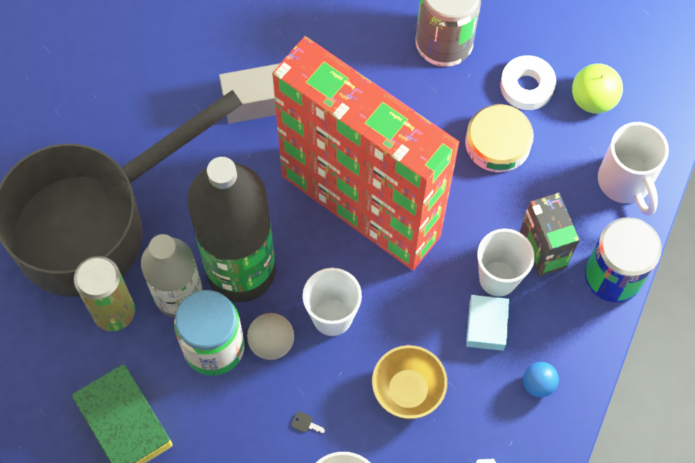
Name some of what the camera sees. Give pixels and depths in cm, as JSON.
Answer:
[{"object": "pot", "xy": [82, 204], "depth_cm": 175.1}, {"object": "box", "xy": [362, 153], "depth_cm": 151.6}]

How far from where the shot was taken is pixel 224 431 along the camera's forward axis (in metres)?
1.650

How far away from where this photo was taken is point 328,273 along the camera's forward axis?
5.387ft

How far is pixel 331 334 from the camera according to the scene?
1.685m

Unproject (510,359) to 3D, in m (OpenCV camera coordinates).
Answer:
(0.200, 0.158, 1.684)

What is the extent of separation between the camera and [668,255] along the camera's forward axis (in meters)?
2.686

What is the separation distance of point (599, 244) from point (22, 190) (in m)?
0.719

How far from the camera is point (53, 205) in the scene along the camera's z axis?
175.0cm

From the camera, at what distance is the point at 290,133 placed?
5.310 feet

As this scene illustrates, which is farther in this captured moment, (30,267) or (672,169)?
(672,169)

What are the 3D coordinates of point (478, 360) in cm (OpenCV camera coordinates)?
(16.2, 15.9, 168.4)

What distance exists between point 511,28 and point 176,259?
23.25 inches

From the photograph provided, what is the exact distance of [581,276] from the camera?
172.4 cm

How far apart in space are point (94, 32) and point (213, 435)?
1.902ft

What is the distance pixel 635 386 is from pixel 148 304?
47.40 inches

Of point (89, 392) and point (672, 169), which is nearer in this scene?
point (89, 392)

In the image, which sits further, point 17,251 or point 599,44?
point 599,44

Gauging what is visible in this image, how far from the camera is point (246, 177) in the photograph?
4.854 ft
